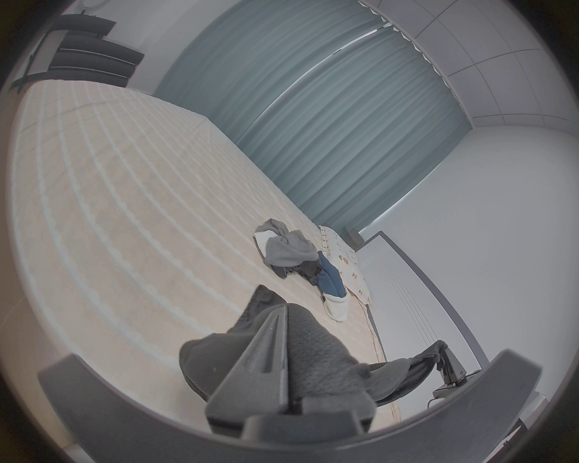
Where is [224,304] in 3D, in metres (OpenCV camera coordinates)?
(-0.131, 0.149, 0.286)

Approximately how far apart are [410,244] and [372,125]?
47.90 inches

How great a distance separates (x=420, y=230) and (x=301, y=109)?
155.9 centimetres

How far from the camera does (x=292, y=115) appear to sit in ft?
4.425

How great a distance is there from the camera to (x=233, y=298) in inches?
12.34

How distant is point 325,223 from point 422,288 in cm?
120.0

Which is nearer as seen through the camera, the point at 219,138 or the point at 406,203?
the point at 219,138

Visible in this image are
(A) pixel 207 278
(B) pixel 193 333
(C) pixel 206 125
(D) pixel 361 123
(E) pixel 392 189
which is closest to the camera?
(B) pixel 193 333

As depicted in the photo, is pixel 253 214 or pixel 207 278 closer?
pixel 207 278

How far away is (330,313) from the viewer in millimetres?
552

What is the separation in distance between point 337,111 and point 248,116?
35.87 inches

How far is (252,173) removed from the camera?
1.032 meters

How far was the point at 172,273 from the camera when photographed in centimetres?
24.1

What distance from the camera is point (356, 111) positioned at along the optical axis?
1260 millimetres

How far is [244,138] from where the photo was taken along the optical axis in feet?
4.851

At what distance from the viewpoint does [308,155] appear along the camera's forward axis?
1496 mm

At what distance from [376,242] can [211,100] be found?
2.312 meters

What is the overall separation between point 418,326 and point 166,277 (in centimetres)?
103.5

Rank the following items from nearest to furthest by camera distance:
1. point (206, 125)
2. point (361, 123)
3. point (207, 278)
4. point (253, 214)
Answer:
point (207, 278) < point (253, 214) < point (206, 125) < point (361, 123)

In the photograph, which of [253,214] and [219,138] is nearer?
[253,214]

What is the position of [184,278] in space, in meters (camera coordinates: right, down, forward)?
(-0.198, 0.088, 0.255)

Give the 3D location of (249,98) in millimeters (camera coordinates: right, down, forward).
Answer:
(-417, -1393, 1303)

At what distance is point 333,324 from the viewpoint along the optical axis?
1.750 feet
